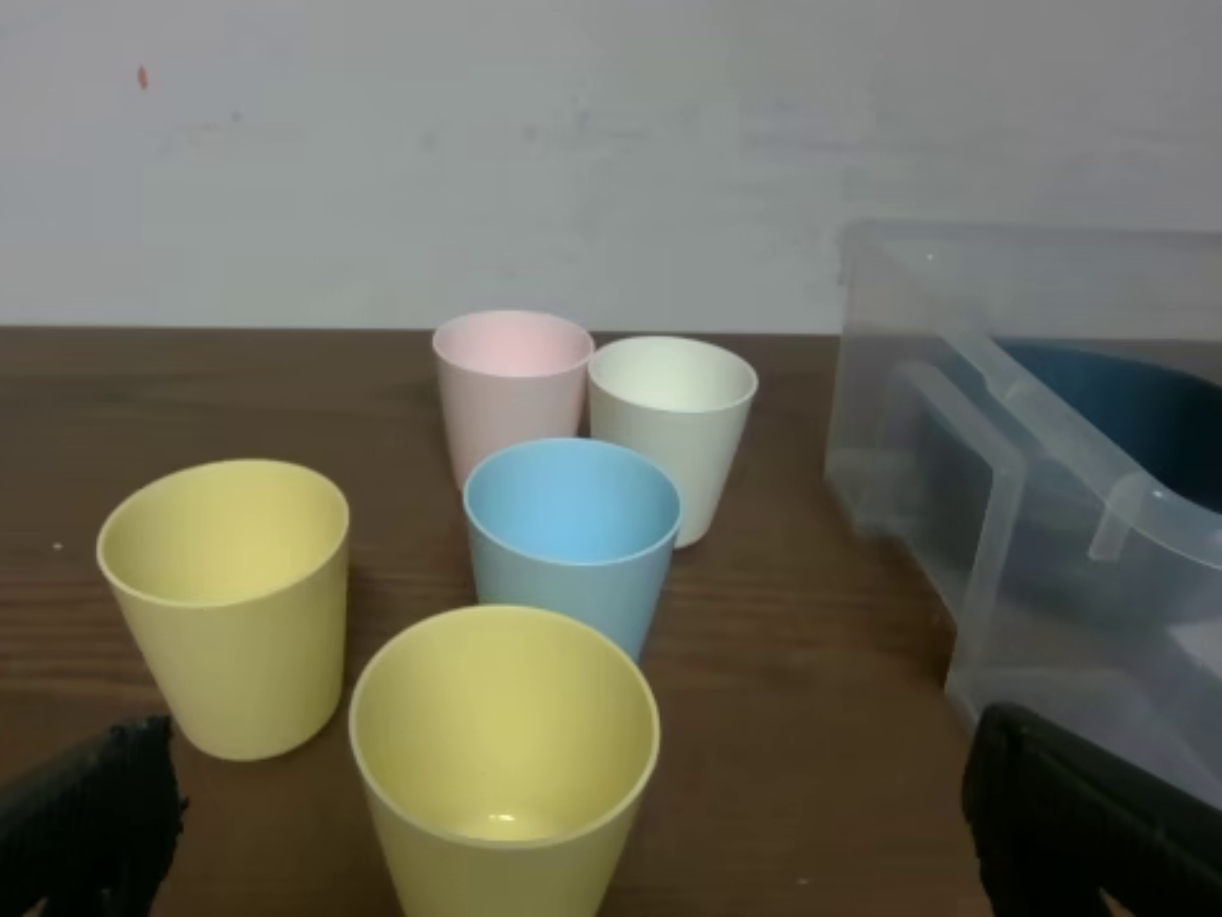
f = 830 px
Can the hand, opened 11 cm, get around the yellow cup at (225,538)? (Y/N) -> Y
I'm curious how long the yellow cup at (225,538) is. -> Around 10 cm
